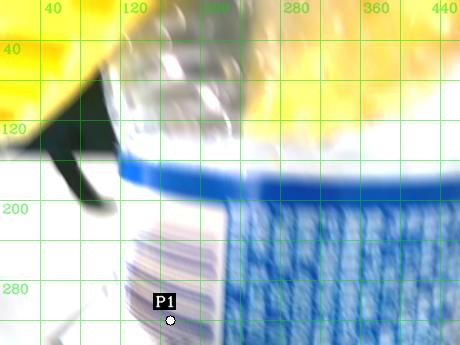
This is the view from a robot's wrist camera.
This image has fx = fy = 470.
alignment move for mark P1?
Left by 0.005 m and up by 0.025 m.
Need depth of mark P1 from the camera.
0.062 m.
